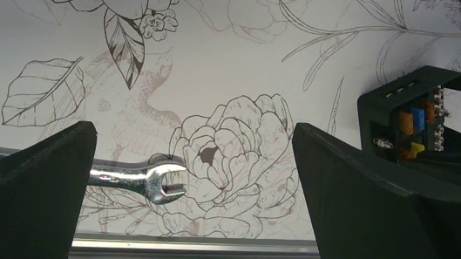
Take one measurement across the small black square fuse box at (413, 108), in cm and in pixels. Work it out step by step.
Actual size ≈ 6.9 cm
Edges: (410, 73), (418, 151)
Size in pixels = √((418 − 410)² + (151 − 73)²) = 78 px
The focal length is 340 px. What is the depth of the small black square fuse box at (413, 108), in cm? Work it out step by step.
Depth = focal length × actual size / size in pixels = 340 × 6.9 / 78 = 30.1 cm
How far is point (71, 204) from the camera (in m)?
0.123
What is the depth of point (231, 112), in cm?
25.5
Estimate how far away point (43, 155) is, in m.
0.103
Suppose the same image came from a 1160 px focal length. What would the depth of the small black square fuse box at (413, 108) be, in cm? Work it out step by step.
Depth = focal length × actual size / size in pixels = 1160 × 6.9 / 78 = 102.6 cm
